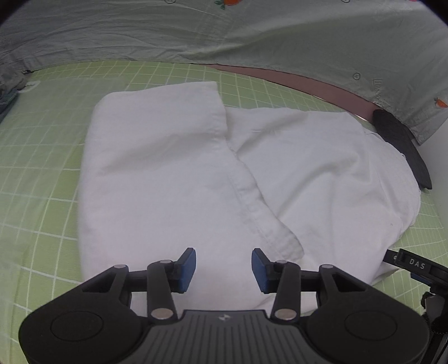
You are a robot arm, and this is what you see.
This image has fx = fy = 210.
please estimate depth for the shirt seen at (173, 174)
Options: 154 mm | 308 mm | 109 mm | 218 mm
218 mm
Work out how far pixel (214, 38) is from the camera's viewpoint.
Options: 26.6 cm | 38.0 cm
38.0 cm
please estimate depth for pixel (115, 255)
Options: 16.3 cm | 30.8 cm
16.3 cm
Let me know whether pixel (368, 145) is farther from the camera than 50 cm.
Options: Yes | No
No
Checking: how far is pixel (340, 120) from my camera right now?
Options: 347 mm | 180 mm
347 mm
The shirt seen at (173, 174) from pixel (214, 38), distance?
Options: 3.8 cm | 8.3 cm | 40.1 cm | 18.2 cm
40.1 cm
